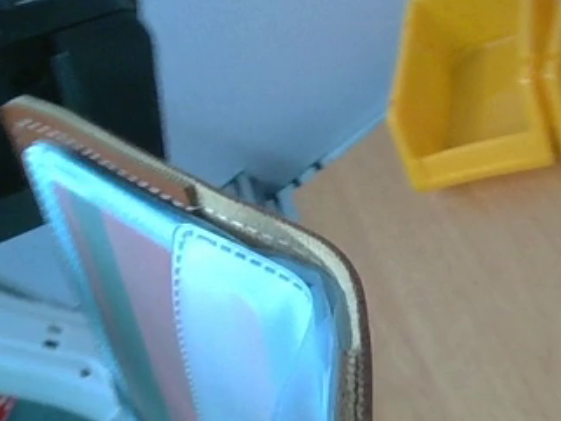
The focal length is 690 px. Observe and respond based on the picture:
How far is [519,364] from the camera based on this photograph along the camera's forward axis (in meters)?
0.45

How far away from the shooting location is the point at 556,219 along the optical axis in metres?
0.49

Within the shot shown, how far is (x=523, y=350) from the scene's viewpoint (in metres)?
0.46

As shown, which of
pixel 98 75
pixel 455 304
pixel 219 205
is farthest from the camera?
pixel 455 304

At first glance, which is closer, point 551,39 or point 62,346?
point 62,346

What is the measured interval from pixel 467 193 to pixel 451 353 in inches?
5.54

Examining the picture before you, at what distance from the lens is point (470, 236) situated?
0.54 m

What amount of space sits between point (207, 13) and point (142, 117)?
0.52m

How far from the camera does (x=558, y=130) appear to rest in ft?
1.59

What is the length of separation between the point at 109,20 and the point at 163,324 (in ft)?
0.23

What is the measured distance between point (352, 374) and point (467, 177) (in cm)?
48.2

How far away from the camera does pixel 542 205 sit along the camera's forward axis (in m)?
0.51

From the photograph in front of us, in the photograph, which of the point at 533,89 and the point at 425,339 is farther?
the point at 425,339

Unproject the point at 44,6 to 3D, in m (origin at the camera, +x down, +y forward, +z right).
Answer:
(-0.043, 0.150, -0.049)

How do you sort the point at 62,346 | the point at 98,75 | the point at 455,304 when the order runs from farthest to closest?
the point at 455,304 > the point at 62,346 > the point at 98,75

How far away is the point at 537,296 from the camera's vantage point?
1.548ft

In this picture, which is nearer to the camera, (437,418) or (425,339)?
(437,418)

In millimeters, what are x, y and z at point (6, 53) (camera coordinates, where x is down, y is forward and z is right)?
(-32, 146, -55)

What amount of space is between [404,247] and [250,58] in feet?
0.82

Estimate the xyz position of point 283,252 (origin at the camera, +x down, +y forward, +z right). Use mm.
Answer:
(5, 89, 1)

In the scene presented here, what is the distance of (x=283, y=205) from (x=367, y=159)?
11.2 centimetres

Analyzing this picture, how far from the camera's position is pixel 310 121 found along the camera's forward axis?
0.75 m

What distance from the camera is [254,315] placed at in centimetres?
9.7
